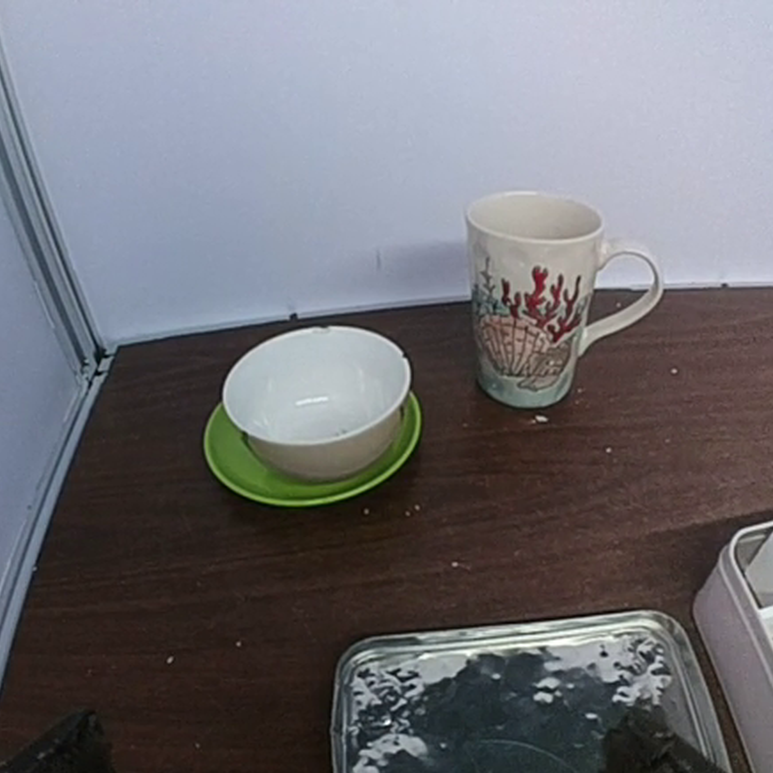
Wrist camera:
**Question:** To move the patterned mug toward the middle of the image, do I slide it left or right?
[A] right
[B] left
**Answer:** [B] left

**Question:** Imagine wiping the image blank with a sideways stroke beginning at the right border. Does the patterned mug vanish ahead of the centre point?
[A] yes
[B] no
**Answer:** [A] yes

